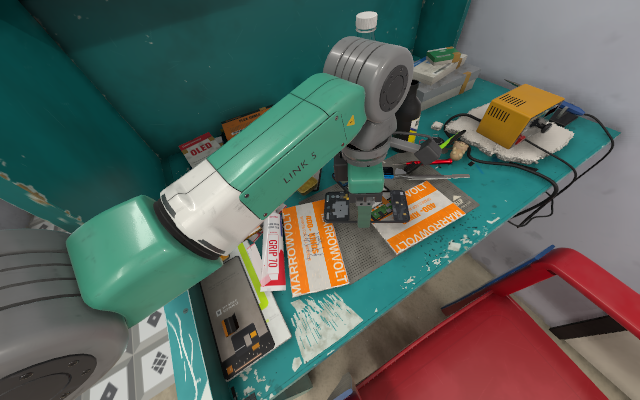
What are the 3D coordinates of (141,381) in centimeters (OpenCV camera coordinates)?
(-74.4, 75.6, 94.9)

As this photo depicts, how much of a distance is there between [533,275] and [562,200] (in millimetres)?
315

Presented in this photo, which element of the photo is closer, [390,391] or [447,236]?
[447,236]

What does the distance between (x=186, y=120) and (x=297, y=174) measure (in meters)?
0.525

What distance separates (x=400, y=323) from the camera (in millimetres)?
977

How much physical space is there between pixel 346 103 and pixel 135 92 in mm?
536

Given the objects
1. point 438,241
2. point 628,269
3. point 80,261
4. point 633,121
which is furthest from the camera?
point 628,269

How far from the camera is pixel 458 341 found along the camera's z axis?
59.3cm

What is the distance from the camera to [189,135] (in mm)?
613

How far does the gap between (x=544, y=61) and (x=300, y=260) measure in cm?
75.6

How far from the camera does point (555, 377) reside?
1.736ft

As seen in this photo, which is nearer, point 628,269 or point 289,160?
point 289,160

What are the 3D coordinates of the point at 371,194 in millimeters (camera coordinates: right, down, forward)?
(72, -8, 317)

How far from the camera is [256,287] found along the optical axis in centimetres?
37.2

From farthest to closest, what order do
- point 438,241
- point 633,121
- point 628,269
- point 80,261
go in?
point 628,269, point 633,121, point 438,241, point 80,261

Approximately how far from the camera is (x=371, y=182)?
0.977 ft

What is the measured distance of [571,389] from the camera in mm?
514

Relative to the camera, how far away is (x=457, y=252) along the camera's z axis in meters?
0.381

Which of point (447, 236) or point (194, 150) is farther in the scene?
point (194, 150)

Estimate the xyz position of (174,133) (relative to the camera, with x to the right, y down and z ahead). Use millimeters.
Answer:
(-377, -172, 590)

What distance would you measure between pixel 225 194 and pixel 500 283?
75.9 centimetres

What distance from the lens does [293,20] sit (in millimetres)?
563

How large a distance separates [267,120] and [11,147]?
23.4cm
